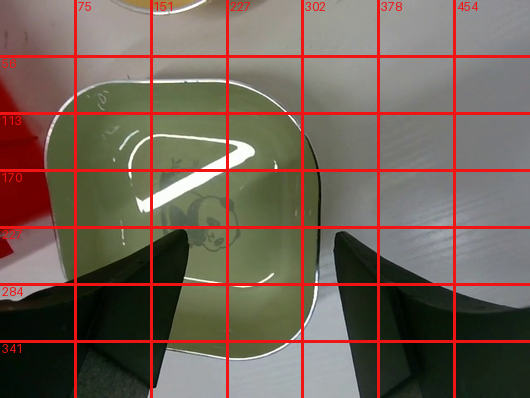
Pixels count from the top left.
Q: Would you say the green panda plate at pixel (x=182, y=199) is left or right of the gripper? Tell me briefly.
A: The green panda plate at pixel (x=182, y=199)? left.
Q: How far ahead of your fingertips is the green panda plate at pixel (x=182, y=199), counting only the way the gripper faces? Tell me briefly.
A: 1.6 inches more.
